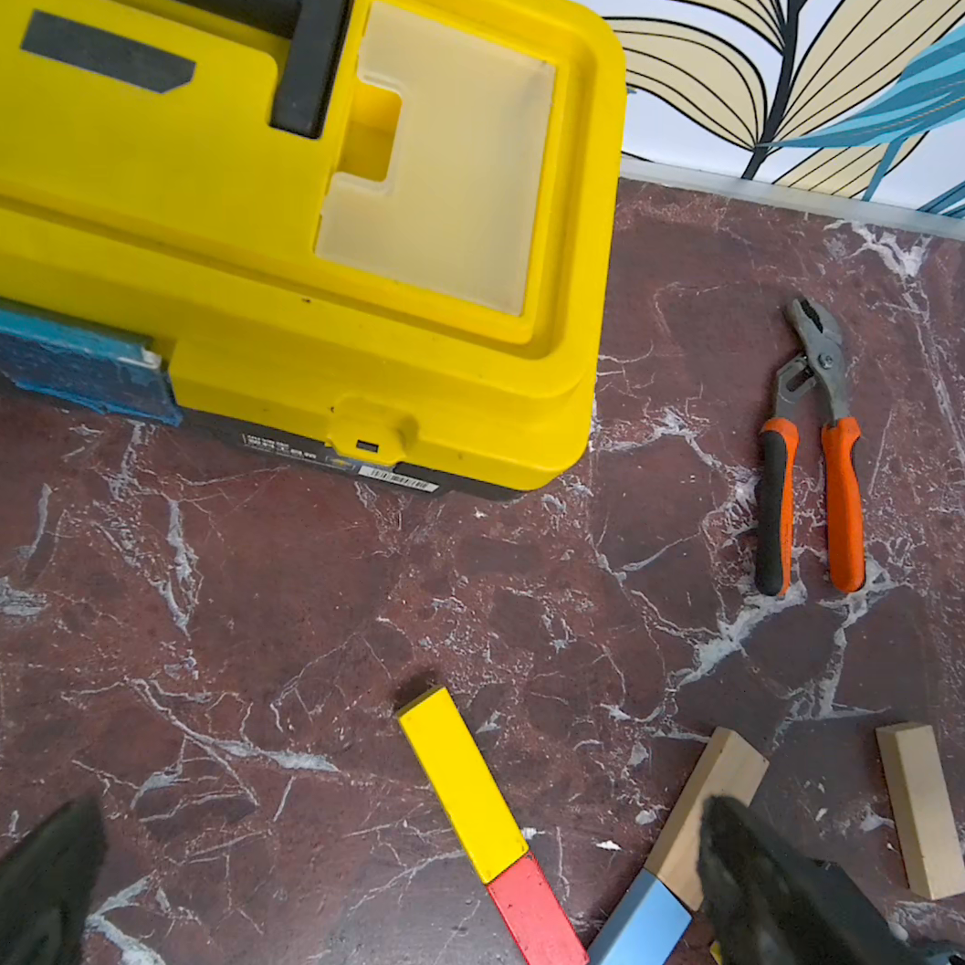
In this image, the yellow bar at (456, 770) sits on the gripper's right.
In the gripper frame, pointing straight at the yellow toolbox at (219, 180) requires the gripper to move up.
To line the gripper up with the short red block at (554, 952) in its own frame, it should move 8.1 centimetres to the right and 26.1 centimetres down.
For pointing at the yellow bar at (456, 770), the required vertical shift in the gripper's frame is down.
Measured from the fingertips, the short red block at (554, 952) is 29.7 centimetres away.
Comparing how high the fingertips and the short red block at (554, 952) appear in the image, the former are higher.
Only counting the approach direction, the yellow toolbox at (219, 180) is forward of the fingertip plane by 14.2 centimetres.
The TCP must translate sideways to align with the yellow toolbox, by 5.4 centimetres to the left.
